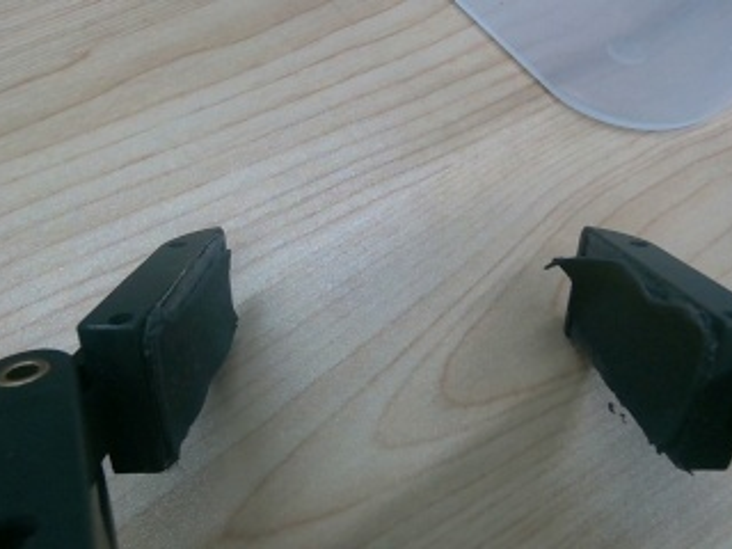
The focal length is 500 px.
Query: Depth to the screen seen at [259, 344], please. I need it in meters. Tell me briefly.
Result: I can't see the screen here.
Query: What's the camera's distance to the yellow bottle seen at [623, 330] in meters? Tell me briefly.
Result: I don't see the yellow bottle anywhere in the frame.
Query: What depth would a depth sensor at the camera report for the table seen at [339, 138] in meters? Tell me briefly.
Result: Around 0.126 m.
